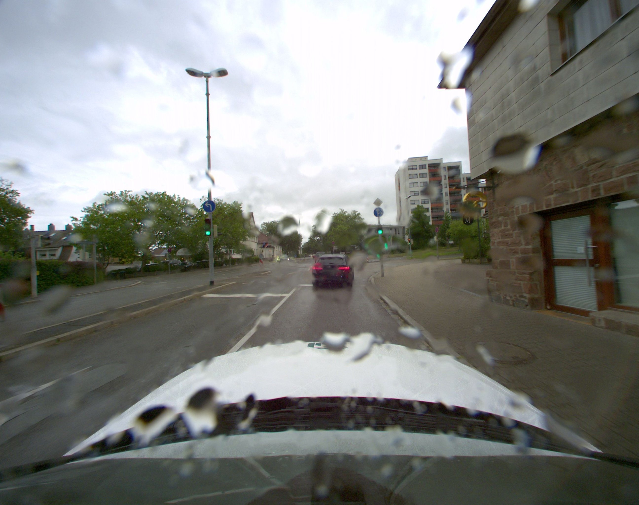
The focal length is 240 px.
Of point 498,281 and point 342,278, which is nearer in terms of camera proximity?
point 498,281

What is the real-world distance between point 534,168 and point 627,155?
1.53m

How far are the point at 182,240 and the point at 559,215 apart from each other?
41330mm

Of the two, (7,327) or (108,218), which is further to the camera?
(108,218)

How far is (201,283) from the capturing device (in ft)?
42.7

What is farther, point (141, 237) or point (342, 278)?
point (141, 237)

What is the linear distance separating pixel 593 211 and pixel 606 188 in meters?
0.52

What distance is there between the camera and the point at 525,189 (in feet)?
16.7

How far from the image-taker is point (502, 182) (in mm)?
5755

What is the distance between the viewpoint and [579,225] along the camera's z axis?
437 cm

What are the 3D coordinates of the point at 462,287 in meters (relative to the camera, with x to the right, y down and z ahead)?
(4.92, 1.26, 8.47)

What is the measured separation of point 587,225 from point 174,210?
131 feet

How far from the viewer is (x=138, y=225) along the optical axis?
112 ft

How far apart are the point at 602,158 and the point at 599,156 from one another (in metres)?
0.05

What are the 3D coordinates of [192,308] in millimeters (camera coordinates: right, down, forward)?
(-3704, 1597, 6744)

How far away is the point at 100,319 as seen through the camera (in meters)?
5.18

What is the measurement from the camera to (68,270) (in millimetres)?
4344

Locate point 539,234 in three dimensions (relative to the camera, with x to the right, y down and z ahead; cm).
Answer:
(459, -36, 509)

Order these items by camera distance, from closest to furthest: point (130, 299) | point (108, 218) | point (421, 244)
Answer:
1. point (130, 299)
2. point (108, 218)
3. point (421, 244)

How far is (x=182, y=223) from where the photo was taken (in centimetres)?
3573

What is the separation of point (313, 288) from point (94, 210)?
3780cm

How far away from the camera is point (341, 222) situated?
3038 inches

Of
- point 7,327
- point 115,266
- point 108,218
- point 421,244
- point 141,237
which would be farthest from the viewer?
point 421,244
